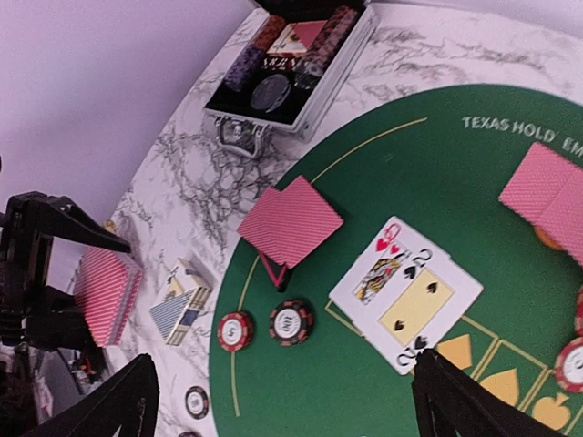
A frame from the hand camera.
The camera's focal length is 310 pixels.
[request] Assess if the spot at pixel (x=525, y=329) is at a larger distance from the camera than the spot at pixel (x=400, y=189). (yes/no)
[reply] No
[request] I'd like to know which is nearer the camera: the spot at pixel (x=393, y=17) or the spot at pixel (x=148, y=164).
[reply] The closer one is the spot at pixel (x=393, y=17).
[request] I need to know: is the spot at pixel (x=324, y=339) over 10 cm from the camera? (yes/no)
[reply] Yes
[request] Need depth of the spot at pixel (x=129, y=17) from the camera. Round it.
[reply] About 47 cm from the camera.
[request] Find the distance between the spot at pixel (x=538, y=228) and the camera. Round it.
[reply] 18 cm or so.
